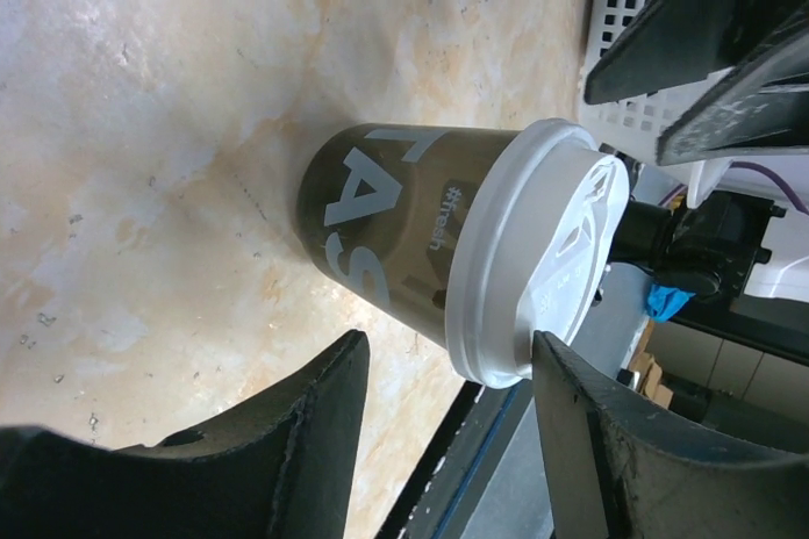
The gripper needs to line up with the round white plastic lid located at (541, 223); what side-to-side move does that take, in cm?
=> That's 2.4 cm to the right.
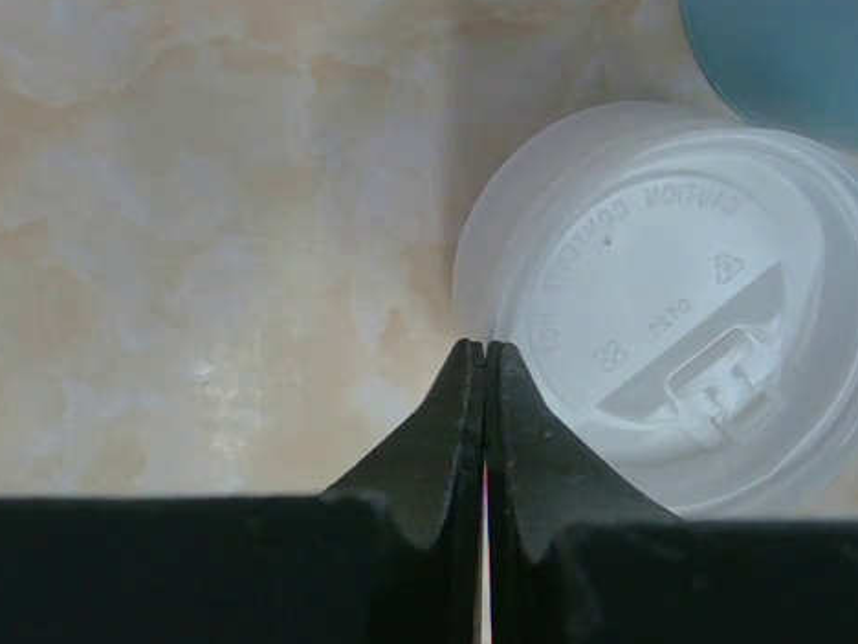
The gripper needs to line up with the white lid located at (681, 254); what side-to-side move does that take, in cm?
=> That's 4.0 cm to the right.
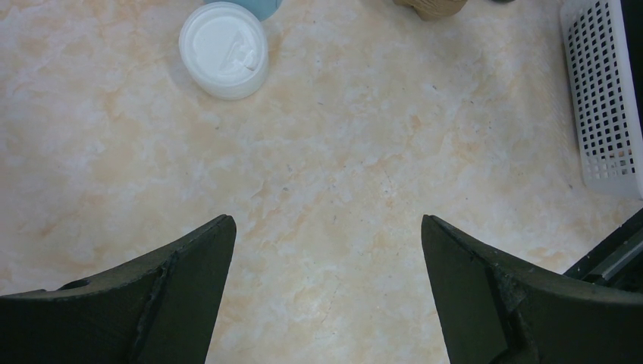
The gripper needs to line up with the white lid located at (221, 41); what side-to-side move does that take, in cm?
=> That's 11.4 cm to the left.
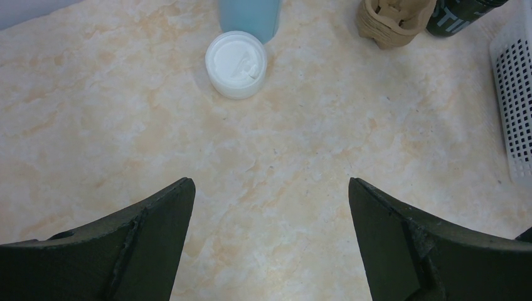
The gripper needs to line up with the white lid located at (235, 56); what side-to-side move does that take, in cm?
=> That's 5.4 cm to the left.
